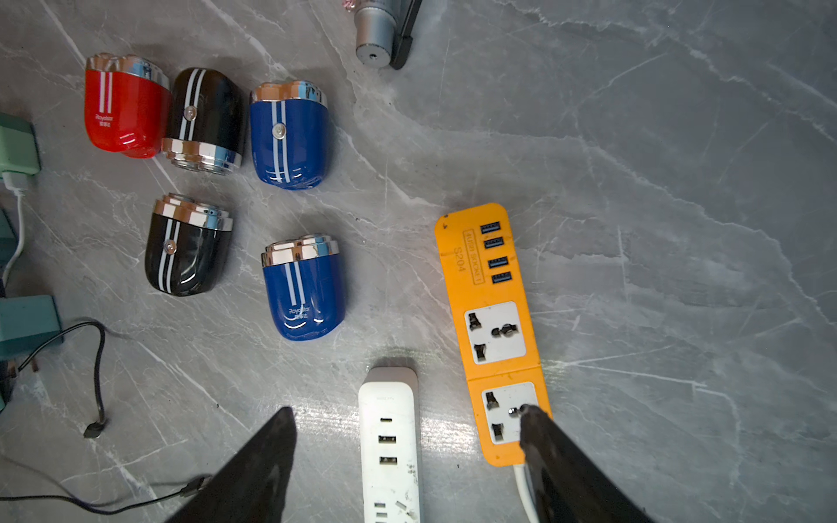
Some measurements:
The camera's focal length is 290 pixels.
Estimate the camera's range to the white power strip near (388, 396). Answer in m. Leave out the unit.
0.206

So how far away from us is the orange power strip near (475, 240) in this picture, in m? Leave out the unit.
0.193

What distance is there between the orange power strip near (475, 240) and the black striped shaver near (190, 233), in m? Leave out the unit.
0.206

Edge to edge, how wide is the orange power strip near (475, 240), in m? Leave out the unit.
0.048

